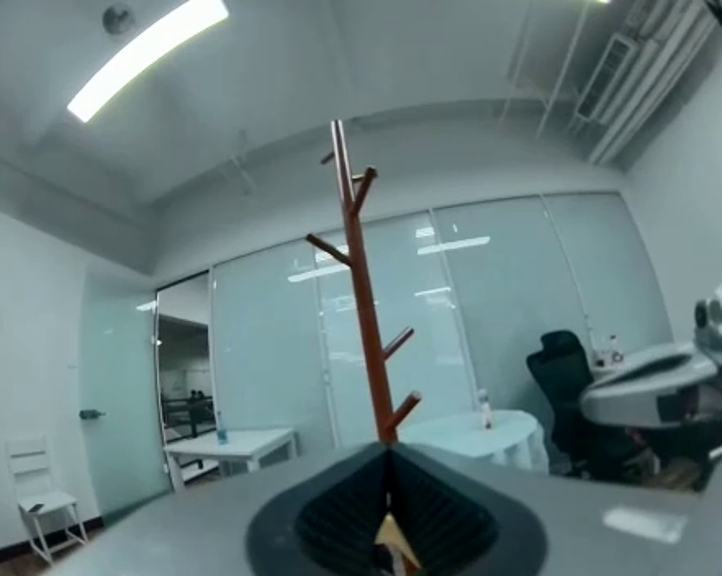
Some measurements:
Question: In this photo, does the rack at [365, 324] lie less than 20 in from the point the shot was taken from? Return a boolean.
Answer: true

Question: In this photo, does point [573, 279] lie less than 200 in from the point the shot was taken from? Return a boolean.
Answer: true

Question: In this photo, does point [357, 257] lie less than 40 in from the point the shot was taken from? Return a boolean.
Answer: true

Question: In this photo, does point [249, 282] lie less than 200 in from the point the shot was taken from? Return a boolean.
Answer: true

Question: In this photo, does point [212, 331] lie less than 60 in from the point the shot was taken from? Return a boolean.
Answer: false

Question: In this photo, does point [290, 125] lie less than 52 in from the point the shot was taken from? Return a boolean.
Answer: false

